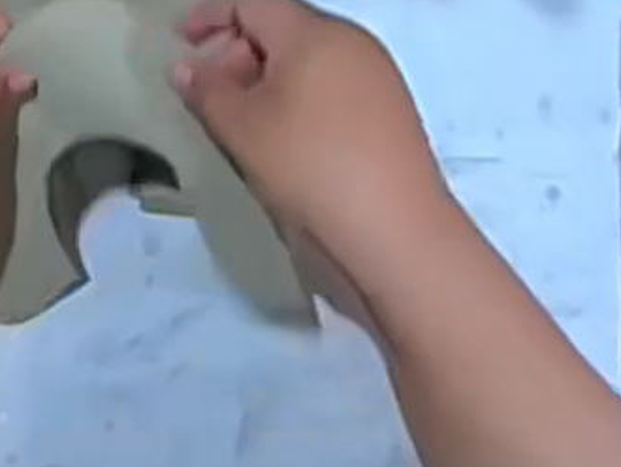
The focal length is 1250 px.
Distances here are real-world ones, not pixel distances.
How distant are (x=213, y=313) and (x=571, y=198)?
19.4 cm

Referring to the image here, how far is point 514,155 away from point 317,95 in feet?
0.663

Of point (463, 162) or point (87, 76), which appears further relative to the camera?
point (463, 162)

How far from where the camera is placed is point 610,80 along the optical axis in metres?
0.659

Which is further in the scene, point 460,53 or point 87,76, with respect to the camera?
point 460,53

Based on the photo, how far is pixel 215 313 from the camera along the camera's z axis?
629 millimetres

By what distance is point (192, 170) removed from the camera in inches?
21.92

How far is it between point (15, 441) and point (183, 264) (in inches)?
4.67

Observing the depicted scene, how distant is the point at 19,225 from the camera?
0.570 m

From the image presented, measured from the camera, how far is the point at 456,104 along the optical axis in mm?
653

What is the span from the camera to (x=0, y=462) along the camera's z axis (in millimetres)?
607

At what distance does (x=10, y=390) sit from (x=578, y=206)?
0.993 ft

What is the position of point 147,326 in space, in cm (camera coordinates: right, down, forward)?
(-8.1, 4.6, 62.3)

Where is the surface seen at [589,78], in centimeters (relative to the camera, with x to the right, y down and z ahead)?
(14.4, -8.1, 65.9)

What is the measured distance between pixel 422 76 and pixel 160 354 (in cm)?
19.6

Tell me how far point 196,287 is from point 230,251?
0.059 metres

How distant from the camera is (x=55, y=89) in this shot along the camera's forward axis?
53.4 centimetres

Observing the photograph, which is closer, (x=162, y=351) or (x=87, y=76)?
(x=87, y=76)

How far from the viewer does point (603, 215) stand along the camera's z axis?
0.659m

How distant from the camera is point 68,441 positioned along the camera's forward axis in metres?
0.612

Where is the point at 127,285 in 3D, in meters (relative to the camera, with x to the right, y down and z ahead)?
(-0.091, 0.026, 0.620)
